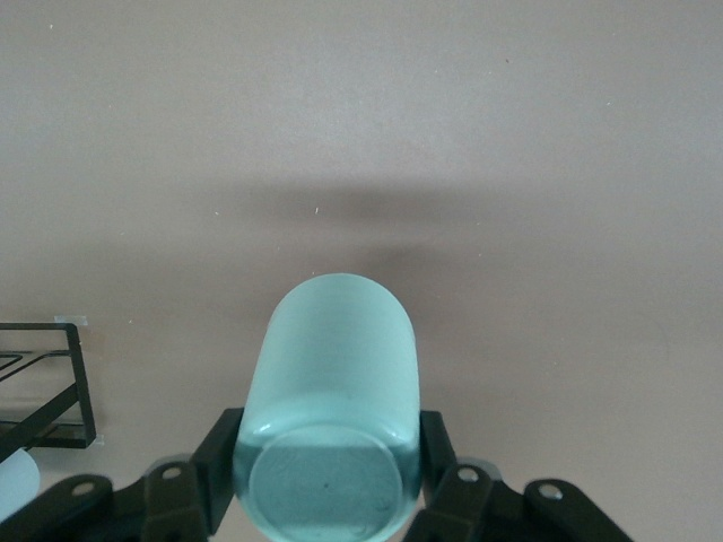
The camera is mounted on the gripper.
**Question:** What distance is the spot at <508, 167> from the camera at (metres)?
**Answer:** Roughly 0.370 m

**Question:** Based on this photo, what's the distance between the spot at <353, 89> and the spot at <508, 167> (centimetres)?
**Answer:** Roughly 14.6 cm

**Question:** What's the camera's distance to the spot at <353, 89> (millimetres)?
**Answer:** Roughly 355 mm

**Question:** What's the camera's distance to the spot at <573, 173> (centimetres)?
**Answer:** Roughly 37.0 cm

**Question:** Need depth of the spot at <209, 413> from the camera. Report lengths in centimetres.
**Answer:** Roughly 43.7 cm

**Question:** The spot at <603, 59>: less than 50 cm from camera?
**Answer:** Yes

